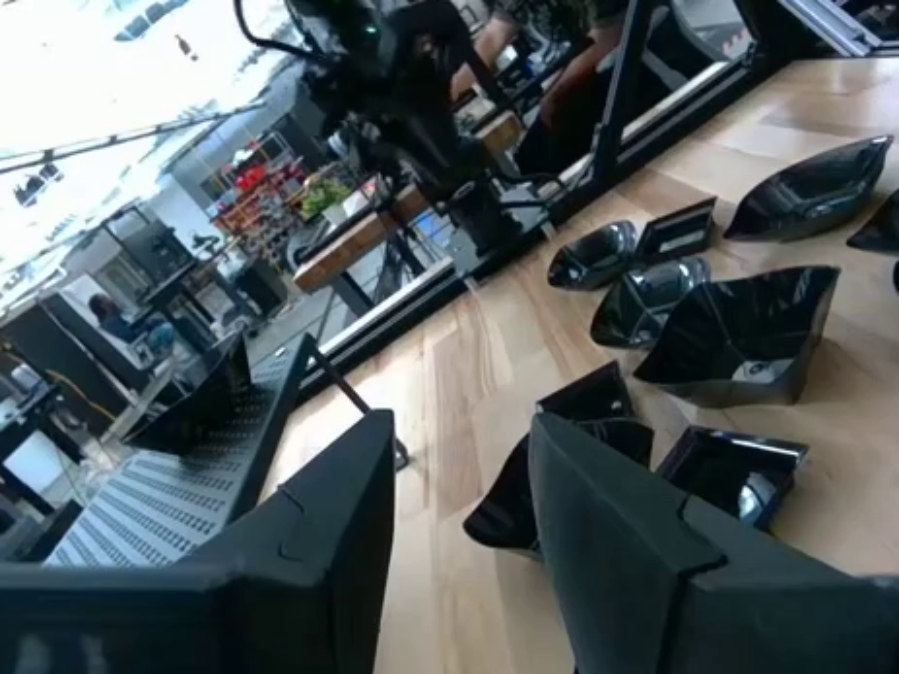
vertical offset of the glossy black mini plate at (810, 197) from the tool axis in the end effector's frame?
Up: 0.1 in.
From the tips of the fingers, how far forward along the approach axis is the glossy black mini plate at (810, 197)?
12.4 in.
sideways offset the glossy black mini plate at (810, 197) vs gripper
Right: 9.6 in.
